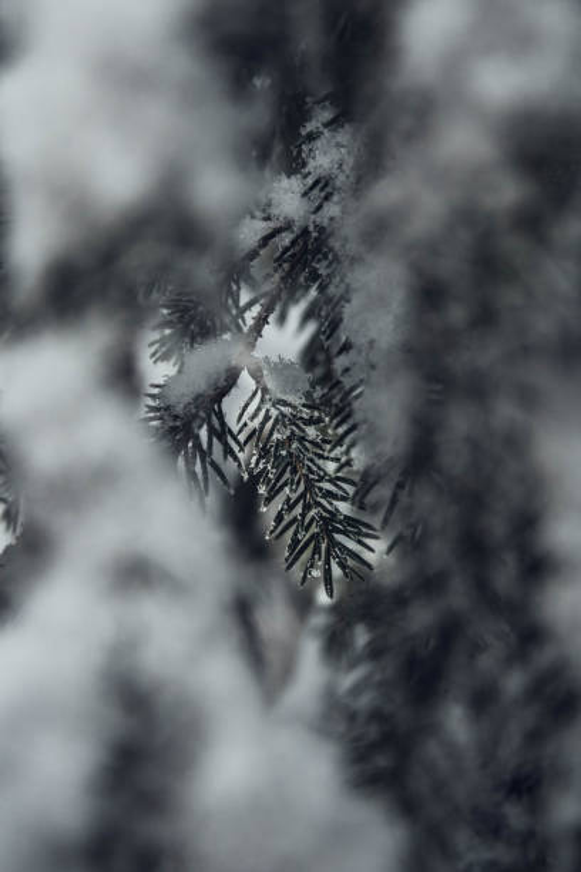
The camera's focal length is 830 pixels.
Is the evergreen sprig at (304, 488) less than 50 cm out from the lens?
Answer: yes
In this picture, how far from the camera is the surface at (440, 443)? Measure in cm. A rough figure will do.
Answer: 28 cm
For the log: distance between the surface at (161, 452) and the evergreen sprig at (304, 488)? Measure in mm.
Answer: 52 mm
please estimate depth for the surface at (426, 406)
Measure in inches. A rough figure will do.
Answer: 11 in
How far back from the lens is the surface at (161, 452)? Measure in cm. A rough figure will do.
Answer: 29 cm
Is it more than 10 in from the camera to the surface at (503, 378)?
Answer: yes
